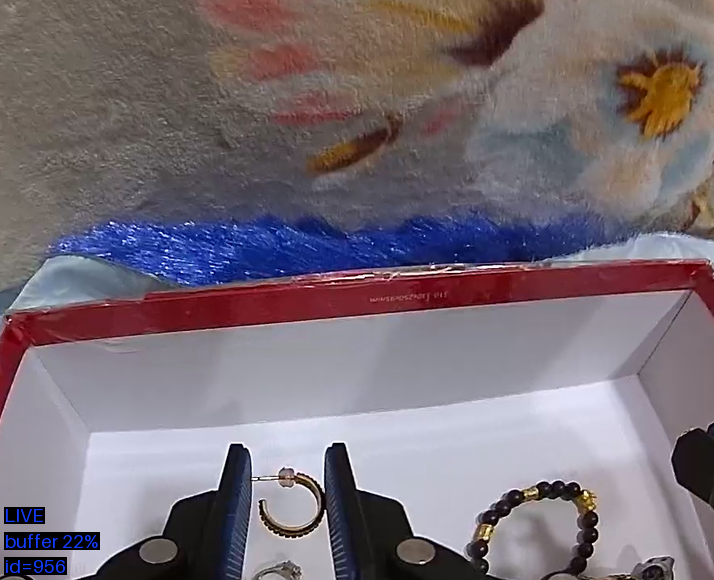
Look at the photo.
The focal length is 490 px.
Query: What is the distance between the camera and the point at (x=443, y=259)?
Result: 0.323 m.
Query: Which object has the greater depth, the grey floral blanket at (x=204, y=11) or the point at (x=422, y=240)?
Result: The point at (x=422, y=240).
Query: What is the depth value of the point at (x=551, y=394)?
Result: 0.250 m.
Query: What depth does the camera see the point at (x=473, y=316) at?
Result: 0.201 m.
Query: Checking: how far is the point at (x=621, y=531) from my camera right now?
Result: 0.194 m.
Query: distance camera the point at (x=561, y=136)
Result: 0.273 m.
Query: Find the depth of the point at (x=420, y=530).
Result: 0.196 m.
